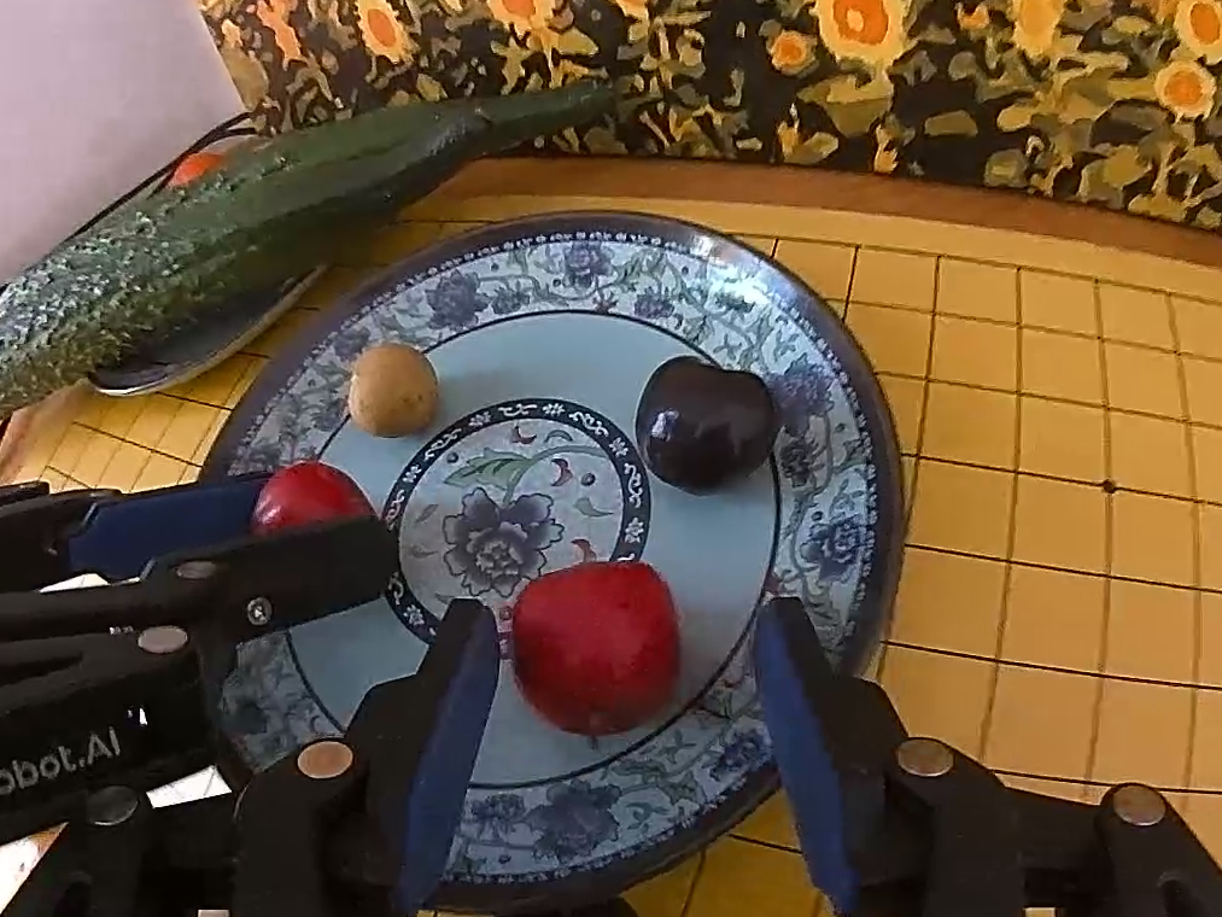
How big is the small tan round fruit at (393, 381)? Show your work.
Real size ≈ 2.3 cm
Opposite edges: (393, 344), (393, 436)
Apparent size = 436 - 344 = 92 px
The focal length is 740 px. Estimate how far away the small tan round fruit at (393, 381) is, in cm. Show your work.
Depth = focal length * real size / apparent size = 740 * 2.3 / 92 = 18.5 cm
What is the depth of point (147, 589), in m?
0.093
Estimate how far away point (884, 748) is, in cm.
8.0
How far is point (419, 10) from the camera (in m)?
0.229
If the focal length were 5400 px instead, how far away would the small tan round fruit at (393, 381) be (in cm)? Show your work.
Depth = focal length * real size / apparent size = 5400 * 2.3 / 92 = 135.0 cm
